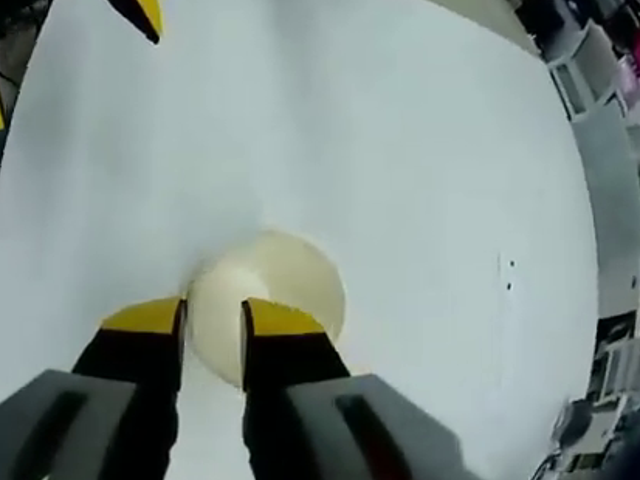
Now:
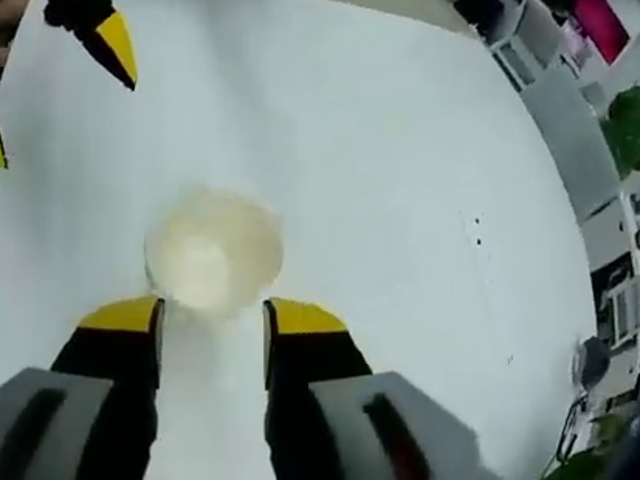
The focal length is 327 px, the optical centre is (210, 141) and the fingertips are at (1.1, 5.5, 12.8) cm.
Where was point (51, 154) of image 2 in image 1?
[80, 124]
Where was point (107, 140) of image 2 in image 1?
[144, 116]
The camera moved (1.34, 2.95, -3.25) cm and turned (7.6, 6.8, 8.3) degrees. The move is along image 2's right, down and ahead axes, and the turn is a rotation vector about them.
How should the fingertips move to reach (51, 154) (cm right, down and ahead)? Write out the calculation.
Match in image 1: (80, 124)
Lens distortion: large, but it mostly cancels out here
With the camera's turn undone = (80, 124) rotated by (-7.6, -6.8, -8.3) degrees = (34, 191)
Disparity in y = 191 - 154 = 37 px
Pixels from centre = 191 - 141 = 50 px
Depth = (focal length * move down - pixels from centre * move ahead) / disparity = (327 * 2.95 - 50 * (-3.25)) / 37 = (964.65 - (-162.5)) / 37 = 1127.15 / 37 = 30.5 cm
Right of the camera: about -16.2 cm
Down from the camera: about 1.2 cm
Offset = (right, down, depth) - fingertips = (-16.2, 1.2, 30.5) - (1.1, 5.5, 12.8) = (-17.3, -4.3, 17.7) cm
Between the fingers? no
